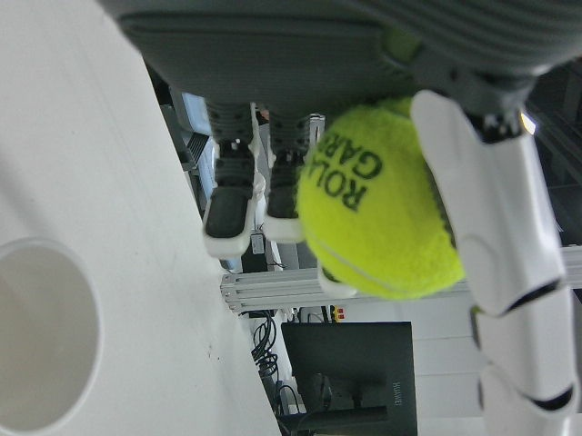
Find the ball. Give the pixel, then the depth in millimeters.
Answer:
(377, 204), 99 millimeters

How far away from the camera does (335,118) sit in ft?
0.37

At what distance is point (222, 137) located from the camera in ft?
0.56

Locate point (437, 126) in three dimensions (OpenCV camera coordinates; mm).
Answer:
(27, -17, 77)

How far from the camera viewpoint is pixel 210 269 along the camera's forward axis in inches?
26.39

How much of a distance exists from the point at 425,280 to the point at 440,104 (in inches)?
1.90

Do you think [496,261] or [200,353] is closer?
[496,261]

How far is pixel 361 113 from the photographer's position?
10.3 cm

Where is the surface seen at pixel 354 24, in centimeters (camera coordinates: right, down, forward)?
(1.1, -3.5, 7.6)

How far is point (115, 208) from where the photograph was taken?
1.372 feet

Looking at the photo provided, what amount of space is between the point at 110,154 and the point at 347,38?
382 mm

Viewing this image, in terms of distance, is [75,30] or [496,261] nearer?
[496,261]

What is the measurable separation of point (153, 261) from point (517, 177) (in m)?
0.47

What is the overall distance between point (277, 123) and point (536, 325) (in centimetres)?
12.6

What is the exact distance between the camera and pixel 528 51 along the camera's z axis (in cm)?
5.9

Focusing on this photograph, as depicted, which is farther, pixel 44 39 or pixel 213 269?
pixel 213 269

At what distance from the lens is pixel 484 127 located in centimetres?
7.2

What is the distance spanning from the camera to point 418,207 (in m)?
0.10
